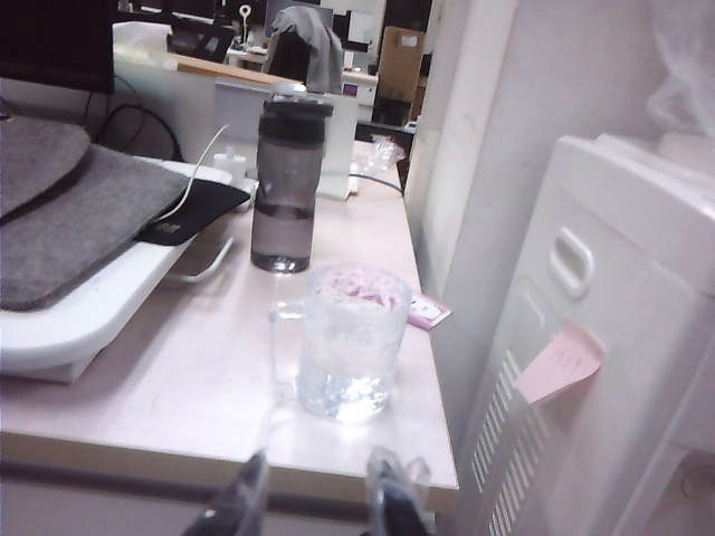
How much distance separates the camera from point (x=280, y=366)?

42.3 centimetres

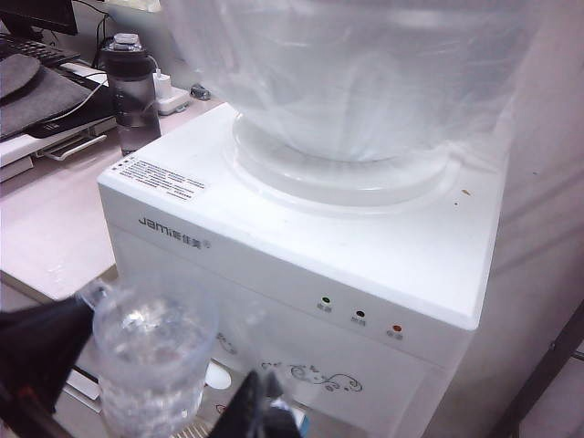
How much distance separates the camera from the dark bottle at (x=131, y=86)?

65.4 centimetres

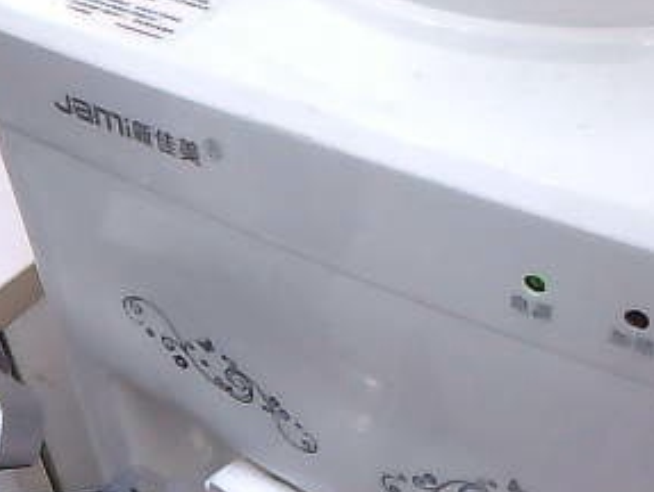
How much distance separates the camera from point (x=244, y=424)?

35.6 centimetres

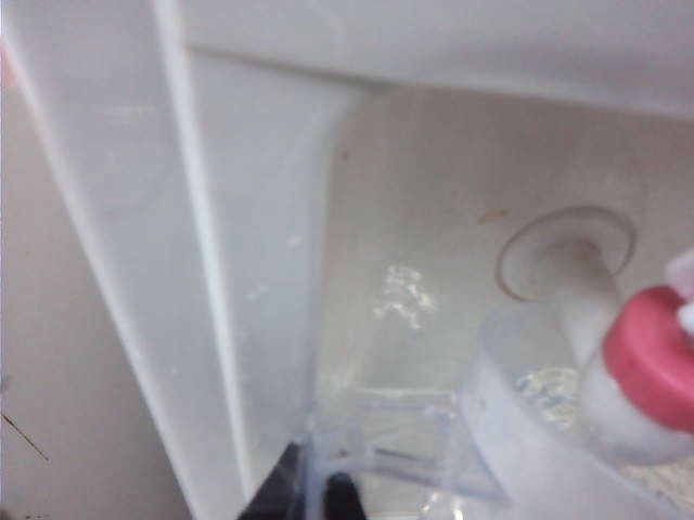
How much distance separates the camera from point (x=284, y=472)?

8.5 centimetres

